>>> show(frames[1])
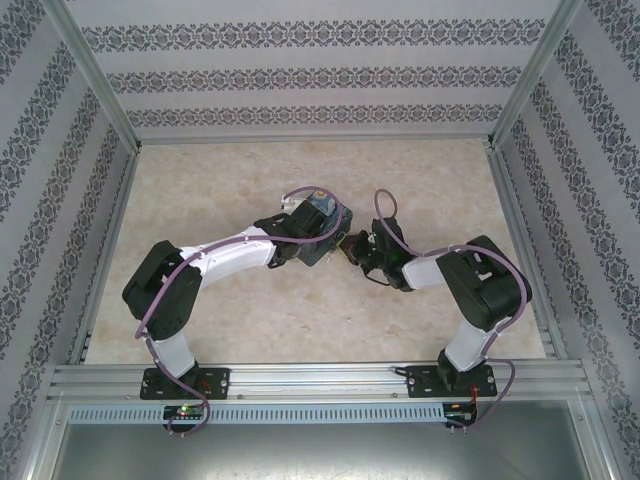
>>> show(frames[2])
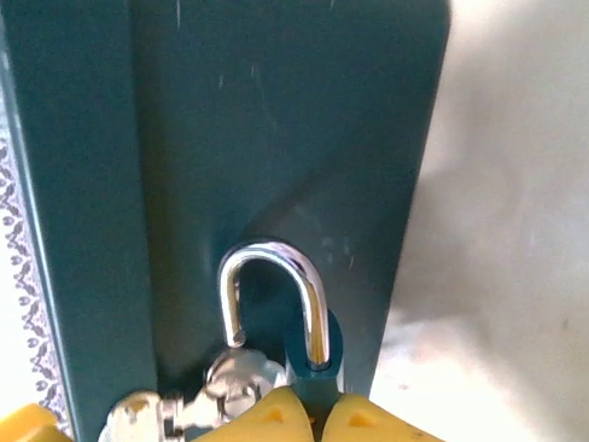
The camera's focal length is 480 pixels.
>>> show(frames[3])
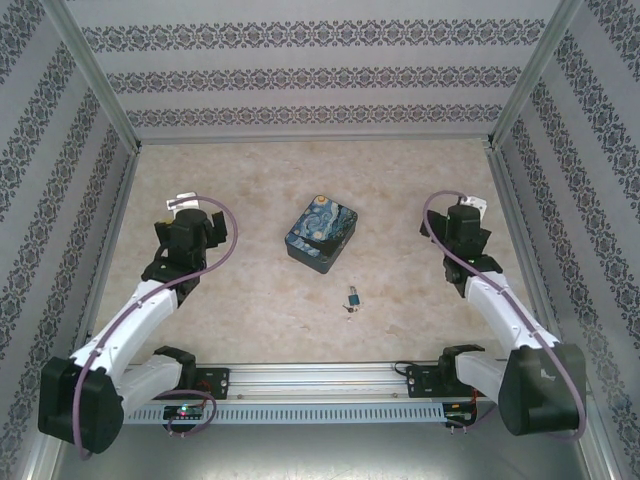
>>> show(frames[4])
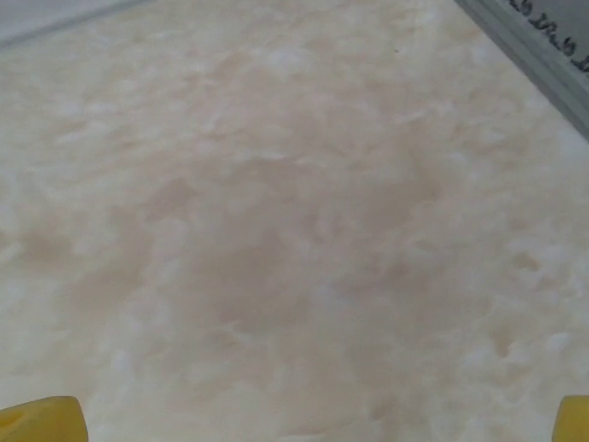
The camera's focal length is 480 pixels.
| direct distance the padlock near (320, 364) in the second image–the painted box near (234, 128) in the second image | 0.04 m |
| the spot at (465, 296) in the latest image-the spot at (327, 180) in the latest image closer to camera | the spot at (465, 296) in the latest image |
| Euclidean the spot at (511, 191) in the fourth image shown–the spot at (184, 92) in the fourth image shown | 0.24 m |
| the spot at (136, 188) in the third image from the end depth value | 0.07 m |
